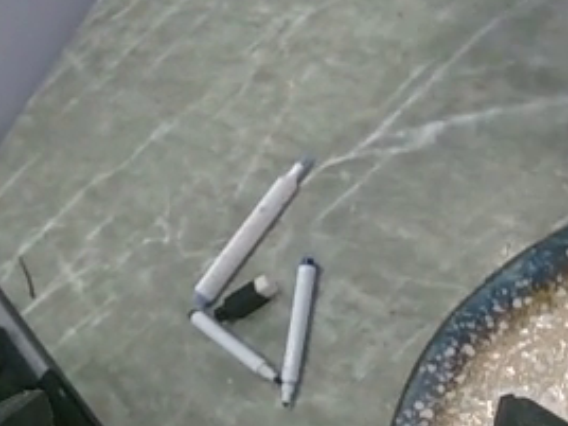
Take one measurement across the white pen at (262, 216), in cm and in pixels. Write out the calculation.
Actual size ≈ 11.1 cm
Opposite edges: (196, 304), (306, 159)
Apparent size = √((306 - 196)² + (304 - 159)²) = 182 px
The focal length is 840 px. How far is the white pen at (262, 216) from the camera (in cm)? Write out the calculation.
Distance = focal length · actual size / apparent size = 840 · 11.1 / 182 = 51.2 cm
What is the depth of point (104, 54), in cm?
67.9
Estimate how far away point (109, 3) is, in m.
0.705
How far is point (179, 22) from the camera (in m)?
0.636
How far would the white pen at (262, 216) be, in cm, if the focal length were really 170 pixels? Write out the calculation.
Distance = focal length · actual size / apparent size = 170 · 11.1 / 182 = 10.4 cm
